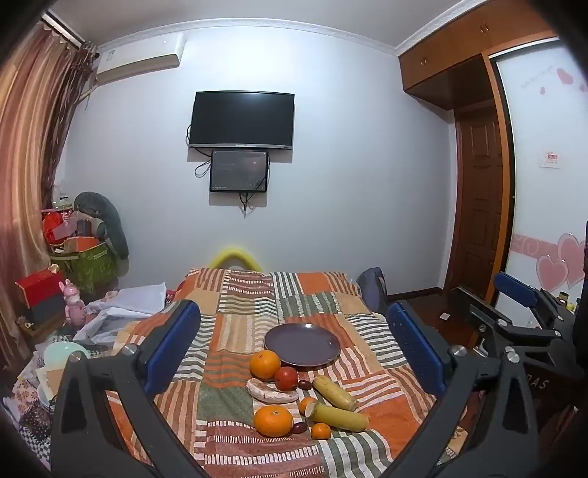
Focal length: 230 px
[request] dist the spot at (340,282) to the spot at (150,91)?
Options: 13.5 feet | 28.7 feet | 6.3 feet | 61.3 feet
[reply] 6.3 feet
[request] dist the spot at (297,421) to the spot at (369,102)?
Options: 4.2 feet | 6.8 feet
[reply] 6.8 feet
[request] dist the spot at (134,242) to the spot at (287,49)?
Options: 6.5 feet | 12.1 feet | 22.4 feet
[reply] 6.5 feet
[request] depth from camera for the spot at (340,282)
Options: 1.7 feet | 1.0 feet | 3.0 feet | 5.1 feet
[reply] 3.0 feet
